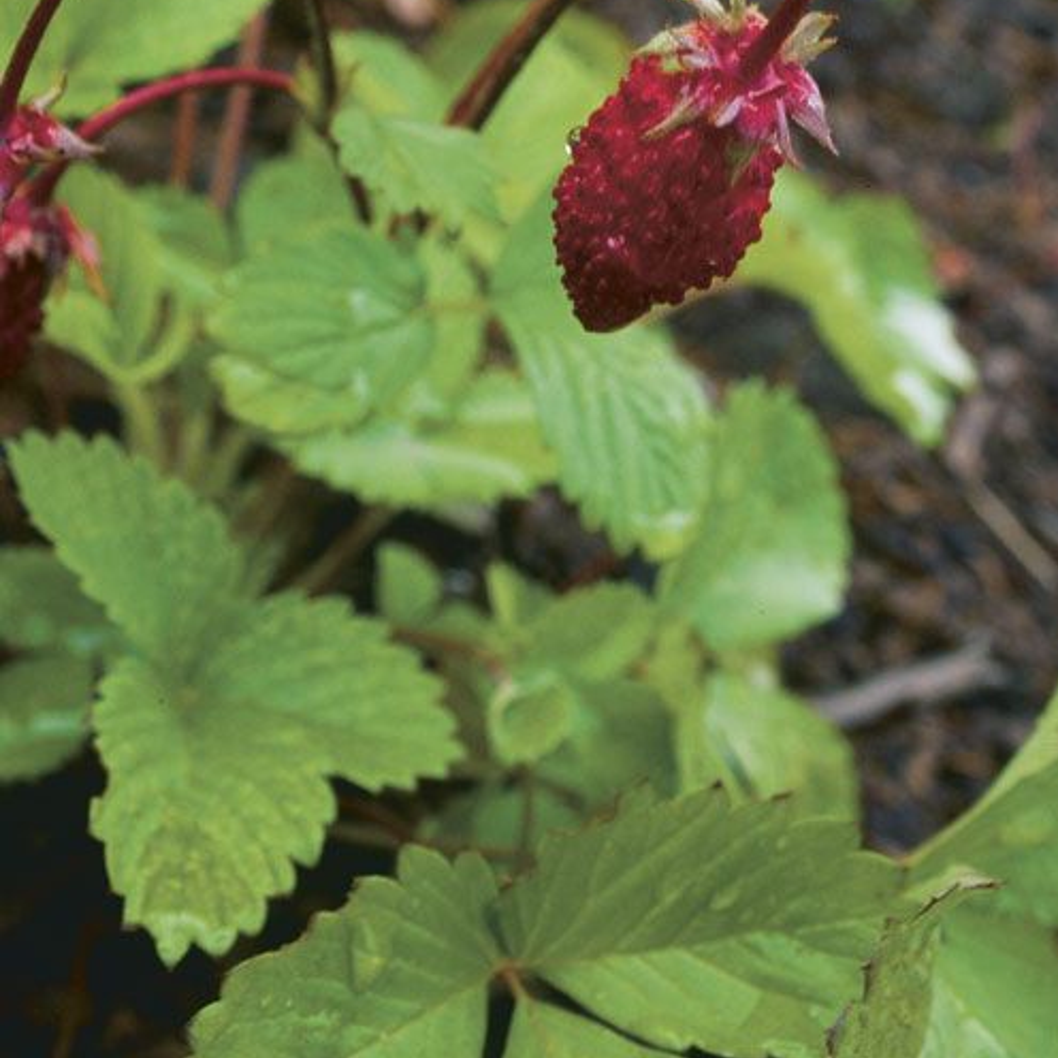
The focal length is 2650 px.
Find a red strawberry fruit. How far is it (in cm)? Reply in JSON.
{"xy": [683, 158], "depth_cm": 13.1}
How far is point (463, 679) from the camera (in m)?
0.185
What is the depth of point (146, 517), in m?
0.159
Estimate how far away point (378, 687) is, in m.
0.158
